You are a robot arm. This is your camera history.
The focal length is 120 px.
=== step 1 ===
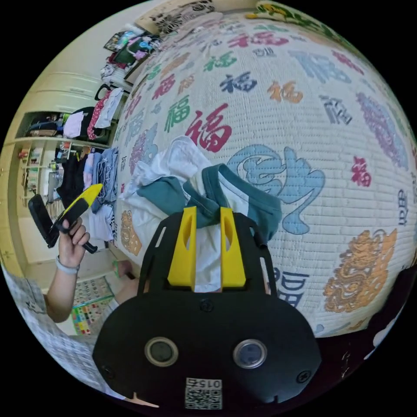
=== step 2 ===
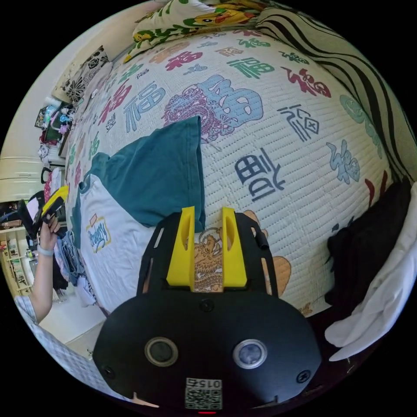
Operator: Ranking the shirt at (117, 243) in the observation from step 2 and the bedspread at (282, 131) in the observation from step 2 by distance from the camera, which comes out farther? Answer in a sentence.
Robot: I'd go with the shirt.
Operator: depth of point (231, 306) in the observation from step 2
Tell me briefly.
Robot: Roughly 44 mm from the viewpoint.
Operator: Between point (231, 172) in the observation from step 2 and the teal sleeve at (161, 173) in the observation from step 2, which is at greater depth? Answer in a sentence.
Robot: The teal sleeve at (161, 173) in the observation from step 2 lies farther out.
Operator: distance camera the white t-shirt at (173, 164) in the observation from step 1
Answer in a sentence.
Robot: I'd estimate 250 mm.
